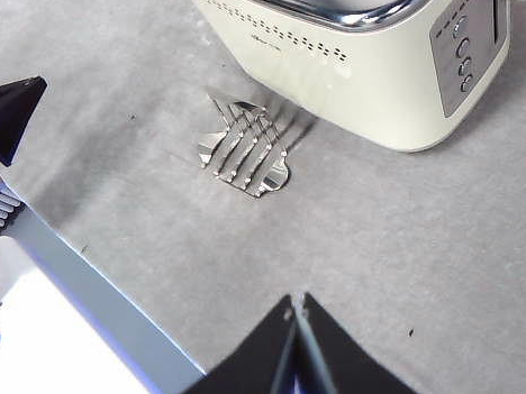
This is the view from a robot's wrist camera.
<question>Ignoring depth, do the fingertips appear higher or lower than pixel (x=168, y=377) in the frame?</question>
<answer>higher</answer>
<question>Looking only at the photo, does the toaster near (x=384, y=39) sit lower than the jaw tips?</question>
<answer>no</answer>
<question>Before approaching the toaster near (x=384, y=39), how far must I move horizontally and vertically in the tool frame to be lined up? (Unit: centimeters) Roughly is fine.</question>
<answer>5 cm to the right, 6 cm up</answer>
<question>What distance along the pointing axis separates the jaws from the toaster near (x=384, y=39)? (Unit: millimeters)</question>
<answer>208 mm</answer>
